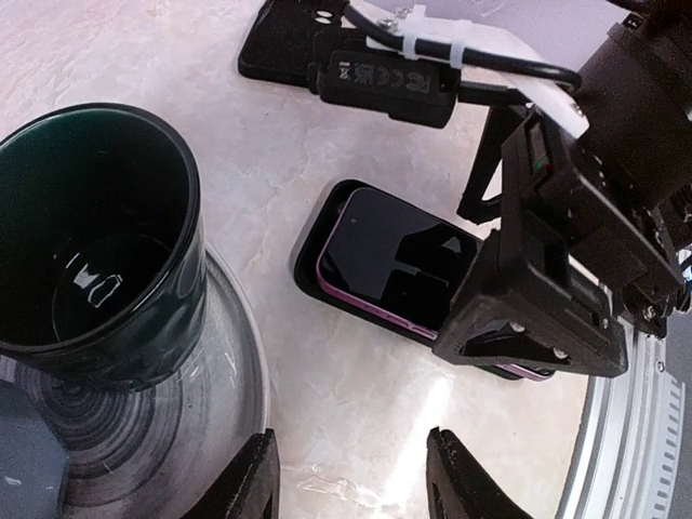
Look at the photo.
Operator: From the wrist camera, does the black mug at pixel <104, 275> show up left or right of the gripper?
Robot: left
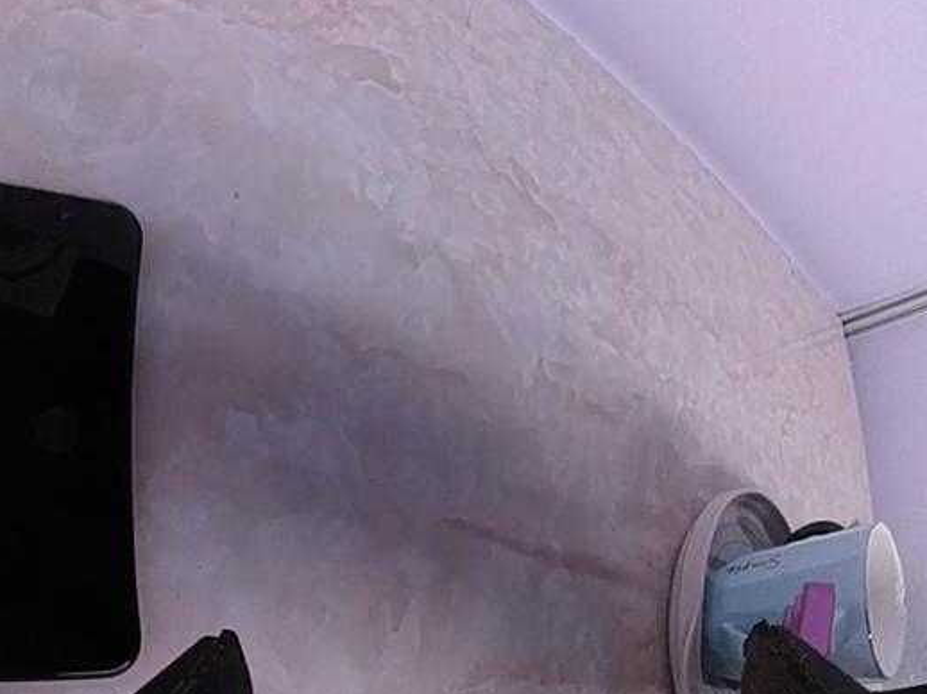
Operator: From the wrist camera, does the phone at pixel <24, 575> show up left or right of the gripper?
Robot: left
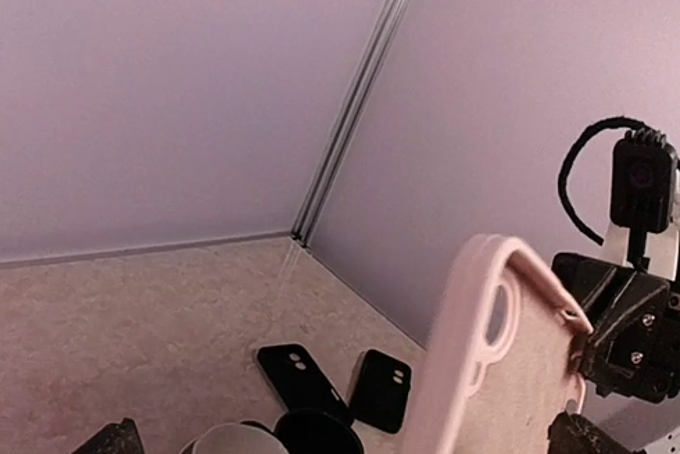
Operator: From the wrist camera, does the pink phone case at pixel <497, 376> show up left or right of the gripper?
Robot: right
